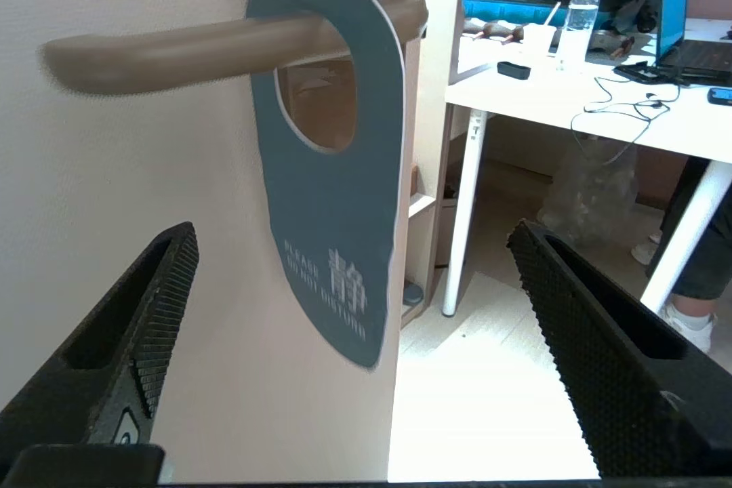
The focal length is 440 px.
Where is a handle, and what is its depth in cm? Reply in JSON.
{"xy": [175, 57], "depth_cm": 13.0}
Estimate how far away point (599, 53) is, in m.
1.112
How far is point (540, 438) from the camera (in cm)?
110.2
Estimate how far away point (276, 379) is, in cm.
34.4
